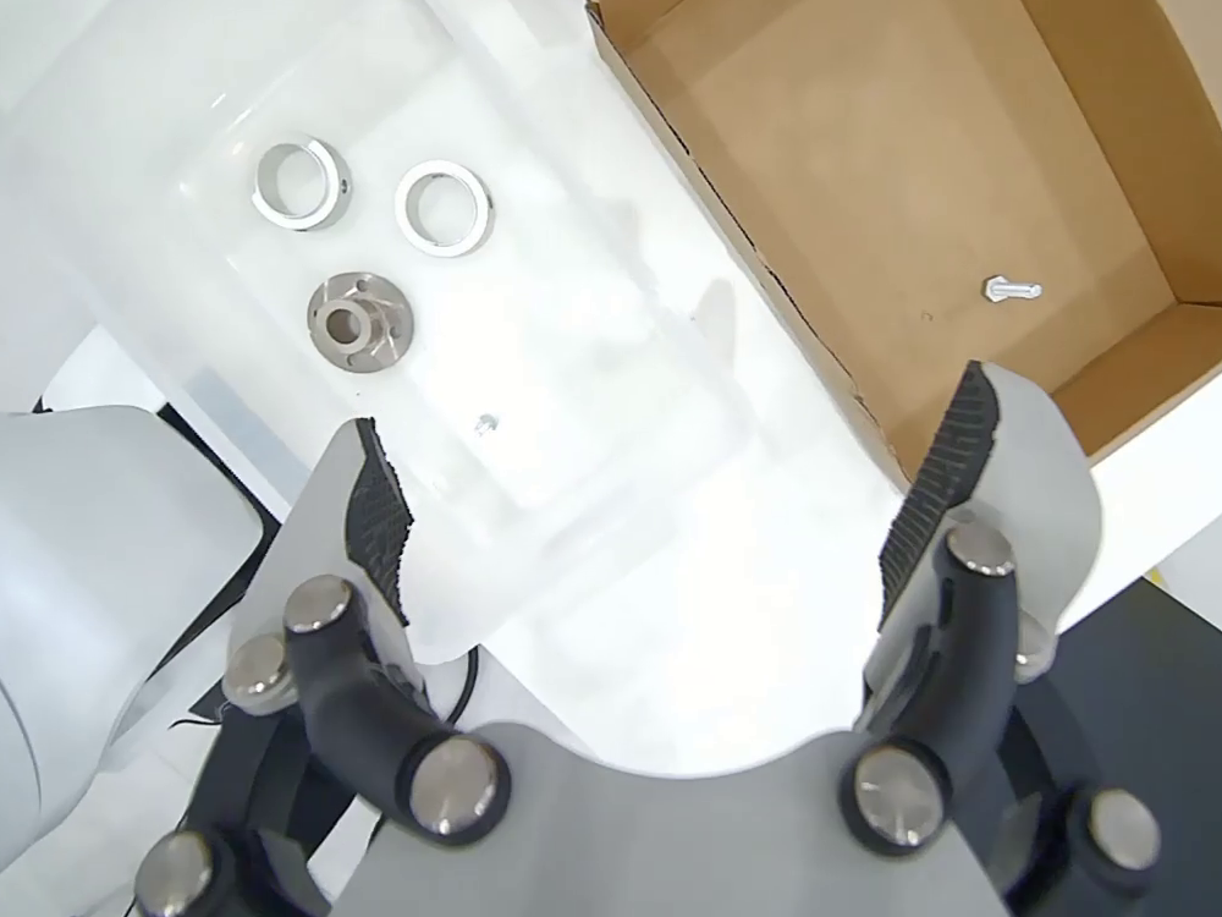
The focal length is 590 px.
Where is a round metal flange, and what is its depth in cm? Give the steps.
Pixel: (356, 314)
Edges: (360, 273), (360, 373)
Span in pixels = 373 - 273 = 100 px
Actual span: about 5.5 cm
Depth = focal length * actual span / span in pixels = 590 * 5.5 / 100 = 32.5 cm
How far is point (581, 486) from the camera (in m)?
0.36
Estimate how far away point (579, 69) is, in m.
0.30
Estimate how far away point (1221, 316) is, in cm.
30.5
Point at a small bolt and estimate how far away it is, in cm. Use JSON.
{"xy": [997, 287], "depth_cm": 32.7}
